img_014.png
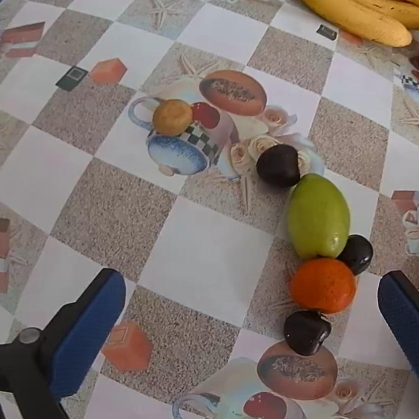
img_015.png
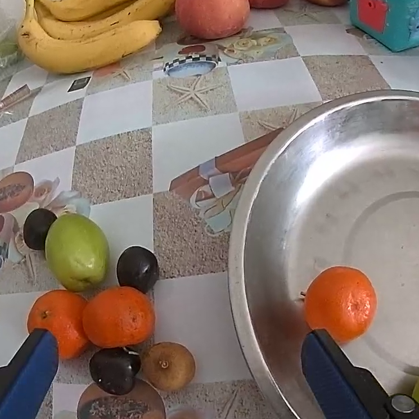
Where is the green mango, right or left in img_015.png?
left
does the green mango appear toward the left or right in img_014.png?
right
